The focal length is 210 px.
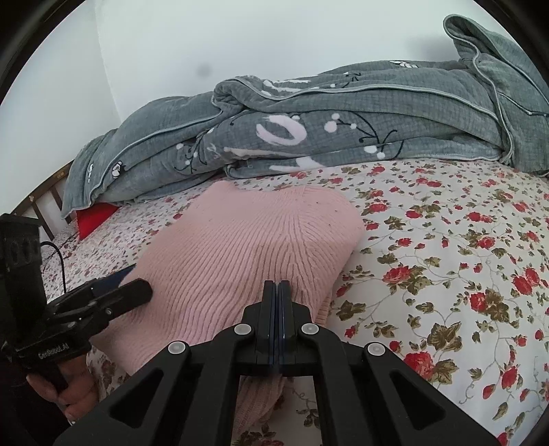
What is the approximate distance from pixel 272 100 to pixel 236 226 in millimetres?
327

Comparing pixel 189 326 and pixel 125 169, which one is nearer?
pixel 189 326

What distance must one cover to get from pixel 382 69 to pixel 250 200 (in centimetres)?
50.9

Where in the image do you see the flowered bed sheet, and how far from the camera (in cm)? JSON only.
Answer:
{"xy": [446, 257], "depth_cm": 13.1}

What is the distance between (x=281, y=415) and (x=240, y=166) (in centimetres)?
44.4

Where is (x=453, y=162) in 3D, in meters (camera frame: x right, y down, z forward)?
(0.300, -0.122, 0.254)

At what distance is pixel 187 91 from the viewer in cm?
67.3

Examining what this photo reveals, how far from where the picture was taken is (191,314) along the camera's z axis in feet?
0.397

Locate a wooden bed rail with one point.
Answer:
(51,192)

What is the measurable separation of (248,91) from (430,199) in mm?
400

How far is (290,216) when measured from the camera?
186 millimetres

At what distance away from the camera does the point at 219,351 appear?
0.215 feet

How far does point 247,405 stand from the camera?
7.3 cm

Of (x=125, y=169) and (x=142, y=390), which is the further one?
(x=125, y=169)

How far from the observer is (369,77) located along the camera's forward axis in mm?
298

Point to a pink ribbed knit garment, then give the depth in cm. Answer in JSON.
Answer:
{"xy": [247, 240], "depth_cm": 17.0}

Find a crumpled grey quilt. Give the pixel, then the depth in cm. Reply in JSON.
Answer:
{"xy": [343, 120], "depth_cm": 31.4}

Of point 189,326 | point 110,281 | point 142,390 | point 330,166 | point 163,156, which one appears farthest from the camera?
point 163,156

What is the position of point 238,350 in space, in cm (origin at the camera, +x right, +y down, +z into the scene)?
(-1.5, 4.5, 7.1)

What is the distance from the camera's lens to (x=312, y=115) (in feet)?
1.100

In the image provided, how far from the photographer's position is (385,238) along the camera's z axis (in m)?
0.180
